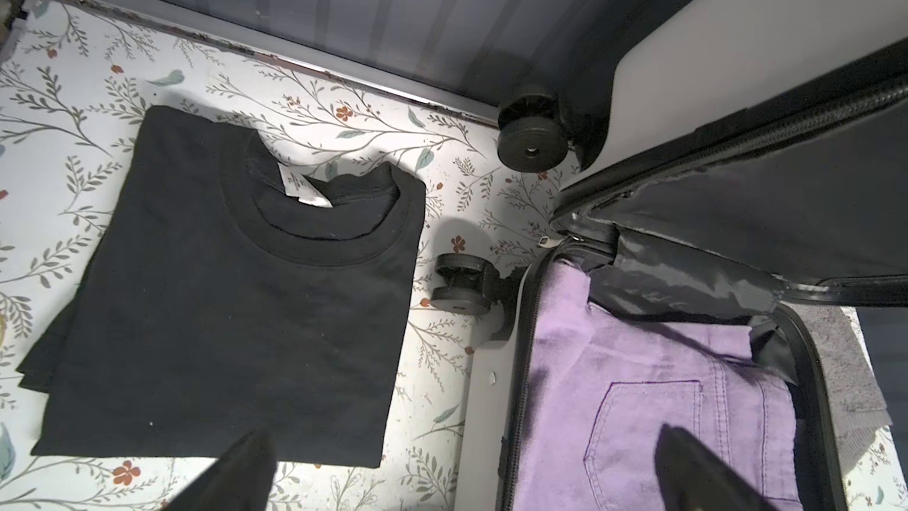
Q: From the wrist camera's view, toward which side should the purple garment at pixel (622, 378) be moved to get in line with the gripper?
A: left
Q: The black garment at pixel (230, 326) doesn't move. Which way, right or left, does the purple garment at pixel (622, 378) need to travel in the image to reach it?
A: left
